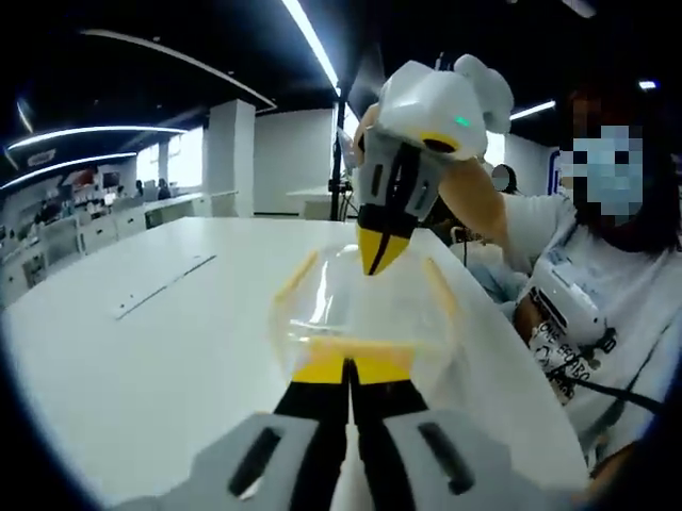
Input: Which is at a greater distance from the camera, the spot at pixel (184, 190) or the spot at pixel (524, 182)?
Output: The spot at pixel (184, 190).
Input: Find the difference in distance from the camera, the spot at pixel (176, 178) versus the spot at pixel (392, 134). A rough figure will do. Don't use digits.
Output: Four hundred twelve centimetres.
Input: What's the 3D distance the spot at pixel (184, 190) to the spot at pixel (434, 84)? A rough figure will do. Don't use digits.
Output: Five hundred ninety-nine centimetres.
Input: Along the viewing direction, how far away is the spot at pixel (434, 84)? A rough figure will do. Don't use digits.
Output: Ten centimetres.
